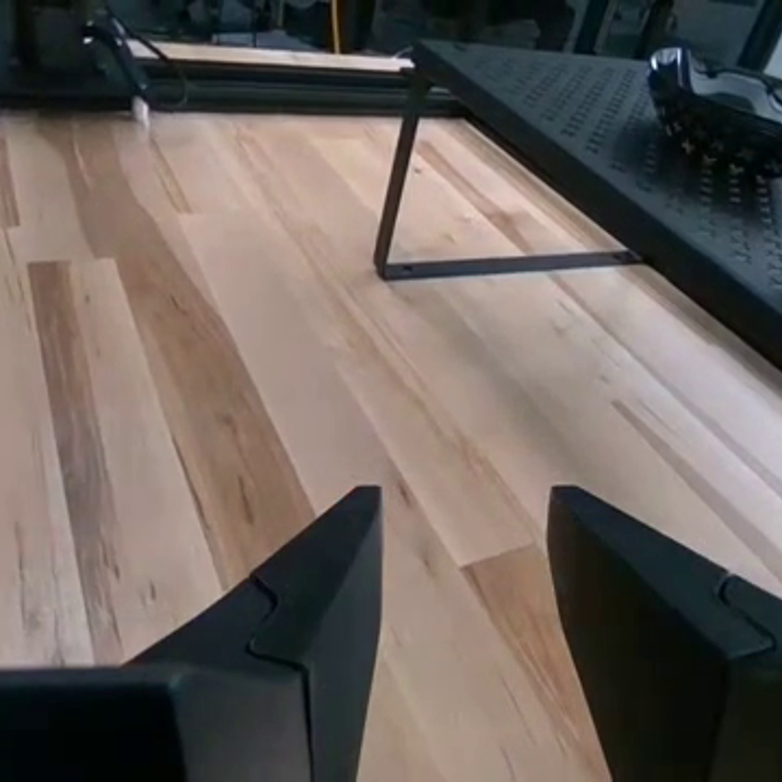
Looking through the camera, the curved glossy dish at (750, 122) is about 257mm away.
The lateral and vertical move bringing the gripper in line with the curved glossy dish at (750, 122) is 112mm to the right and 60mm up.
